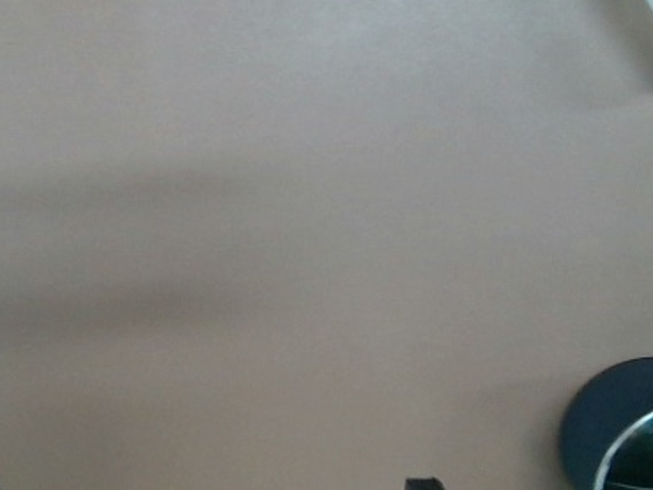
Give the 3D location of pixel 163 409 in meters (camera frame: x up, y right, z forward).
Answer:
(-0.151, -0.150, 0.618)

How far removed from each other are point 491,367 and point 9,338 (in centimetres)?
43.4

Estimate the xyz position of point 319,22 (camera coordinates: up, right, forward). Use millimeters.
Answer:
(178, -7, 548)

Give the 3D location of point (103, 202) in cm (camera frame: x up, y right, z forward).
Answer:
(3.6, -19.1, 56.9)

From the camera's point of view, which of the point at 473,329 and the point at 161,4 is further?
the point at 473,329

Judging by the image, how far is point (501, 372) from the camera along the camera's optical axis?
0.63m

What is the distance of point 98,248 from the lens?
1.897 feet

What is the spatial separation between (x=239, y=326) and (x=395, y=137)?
0.693 ft

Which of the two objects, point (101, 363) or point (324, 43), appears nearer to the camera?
point (324, 43)

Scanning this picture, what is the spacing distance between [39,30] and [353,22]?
0.25m

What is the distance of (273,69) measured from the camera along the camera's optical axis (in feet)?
1.82

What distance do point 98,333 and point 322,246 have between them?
0.21 m

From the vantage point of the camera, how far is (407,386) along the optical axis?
2.064 ft

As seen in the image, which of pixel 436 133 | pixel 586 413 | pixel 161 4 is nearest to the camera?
pixel 161 4

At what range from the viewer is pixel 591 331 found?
628 millimetres

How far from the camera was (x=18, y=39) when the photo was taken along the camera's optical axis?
0.53 metres

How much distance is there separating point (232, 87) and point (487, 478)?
1.397ft

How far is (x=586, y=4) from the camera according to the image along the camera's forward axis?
561 mm

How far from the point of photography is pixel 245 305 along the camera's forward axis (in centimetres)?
60.0

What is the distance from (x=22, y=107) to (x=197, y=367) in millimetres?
271

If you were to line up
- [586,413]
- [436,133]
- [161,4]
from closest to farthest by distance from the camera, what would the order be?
1. [161,4]
2. [436,133]
3. [586,413]

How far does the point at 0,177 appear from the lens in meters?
0.56

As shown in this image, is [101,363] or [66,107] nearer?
[66,107]
